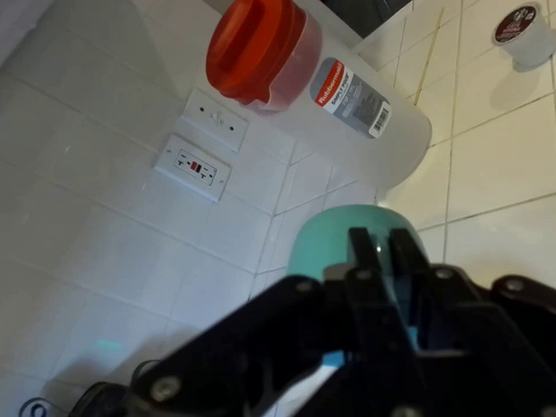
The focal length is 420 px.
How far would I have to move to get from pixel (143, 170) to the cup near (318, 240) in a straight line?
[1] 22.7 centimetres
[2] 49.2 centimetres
2
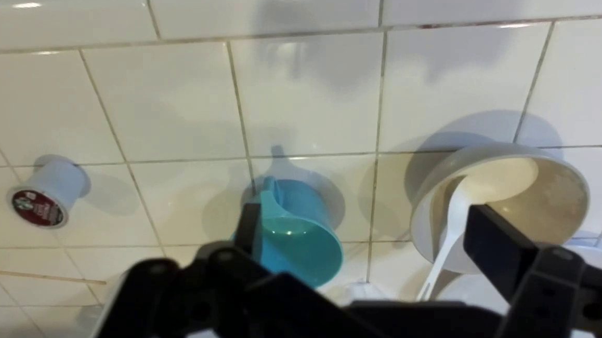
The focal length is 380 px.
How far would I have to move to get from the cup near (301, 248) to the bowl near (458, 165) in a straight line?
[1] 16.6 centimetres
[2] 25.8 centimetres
1
